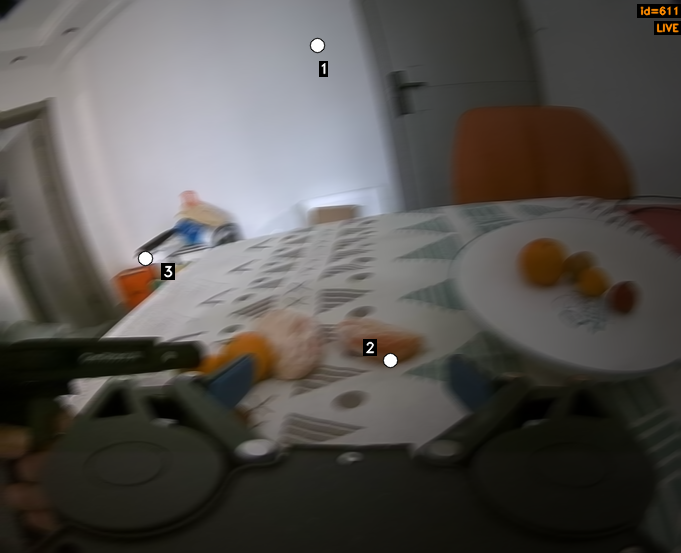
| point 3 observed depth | 7 ft |
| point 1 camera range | 4 ft |
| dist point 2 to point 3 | 8 ft |
